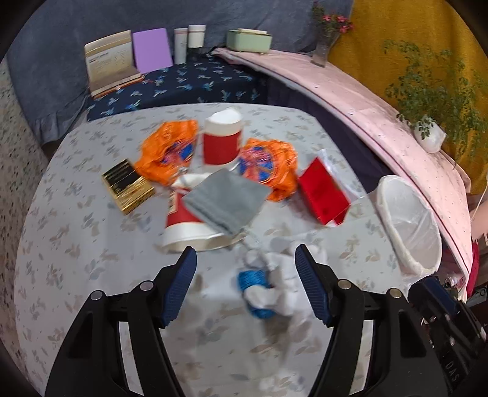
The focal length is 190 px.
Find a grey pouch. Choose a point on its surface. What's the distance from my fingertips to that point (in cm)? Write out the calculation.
Where the fingertips would meet: pixel (244, 247), depth ≈ 13.1 cm
Grey pouch: pixel (227, 200), depth ≈ 20.8 cm
Forward = object depth − fingertip depth = 20.8 − 13.1 = 7.7 cm
Right of the fingertips ≈ -1.8 cm
Down from the fingertips ≈ -3.2 cm
Total distance = √(forward² + right² + down²) = √(7.7² + (-1.8)² + (-3.2)²) = 8.5 cm
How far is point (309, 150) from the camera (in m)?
0.347
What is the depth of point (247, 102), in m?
0.740
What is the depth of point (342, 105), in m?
0.450
